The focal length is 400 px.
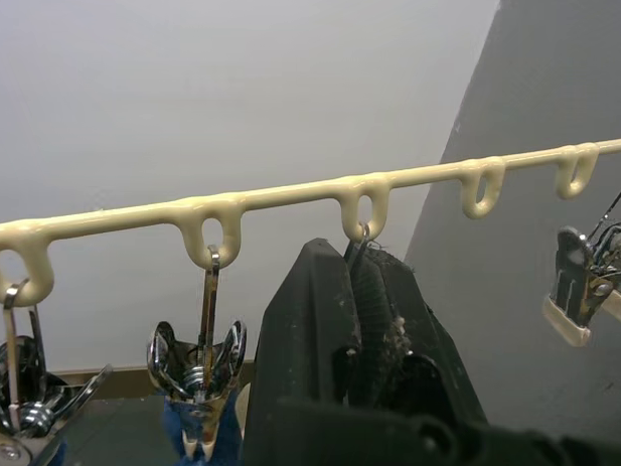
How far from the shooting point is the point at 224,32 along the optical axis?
0.579m

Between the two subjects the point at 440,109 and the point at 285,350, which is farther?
the point at 440,109

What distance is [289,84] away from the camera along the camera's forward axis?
2.104 feet

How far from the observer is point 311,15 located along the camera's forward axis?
1.961ft

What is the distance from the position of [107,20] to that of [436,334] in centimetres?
63.5

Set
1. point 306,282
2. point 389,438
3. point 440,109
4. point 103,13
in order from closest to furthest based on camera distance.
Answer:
point 389,438 → point 306,282 → point 103,13 → point 440,109

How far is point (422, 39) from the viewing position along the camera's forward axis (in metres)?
0.669

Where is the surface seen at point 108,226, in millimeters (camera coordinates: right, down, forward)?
(-49, -1, 95)

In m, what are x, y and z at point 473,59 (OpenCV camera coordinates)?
(0.297, -0.315, 0.710)

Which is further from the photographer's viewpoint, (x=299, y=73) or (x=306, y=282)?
(x=299, y=73)

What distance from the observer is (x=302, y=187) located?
4.15 inches

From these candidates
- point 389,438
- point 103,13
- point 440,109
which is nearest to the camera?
point 389,438

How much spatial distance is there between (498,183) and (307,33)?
568mm

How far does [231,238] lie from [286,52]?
0.585 m

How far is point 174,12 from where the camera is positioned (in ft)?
1.801

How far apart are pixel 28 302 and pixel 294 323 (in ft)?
0.248

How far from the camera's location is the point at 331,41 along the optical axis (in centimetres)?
62.5

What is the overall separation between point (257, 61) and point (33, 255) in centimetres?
58.4

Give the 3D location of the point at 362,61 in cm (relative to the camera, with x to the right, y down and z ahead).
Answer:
(8.8, -28.7, 65.8)

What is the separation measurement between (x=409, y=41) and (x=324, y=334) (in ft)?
2.325

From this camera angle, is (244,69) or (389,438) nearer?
(389,438)

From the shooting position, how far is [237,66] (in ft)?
1.980

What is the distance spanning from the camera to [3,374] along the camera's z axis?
12.2cm
